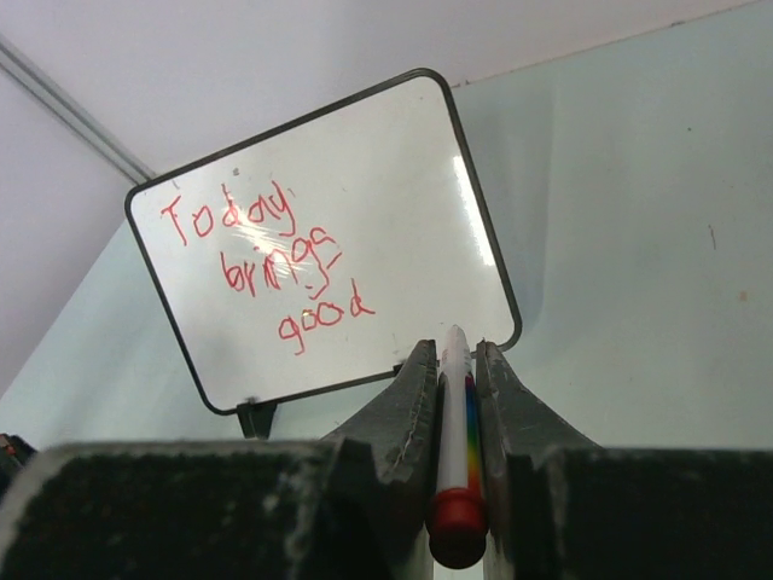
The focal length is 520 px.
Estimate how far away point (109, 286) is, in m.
0.725
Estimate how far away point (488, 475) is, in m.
0.078
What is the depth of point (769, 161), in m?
0.417
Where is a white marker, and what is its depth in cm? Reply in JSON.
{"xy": [455, 435], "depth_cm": 9.4}
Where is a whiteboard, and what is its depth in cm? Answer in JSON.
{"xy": [416, 181], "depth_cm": 37.3}
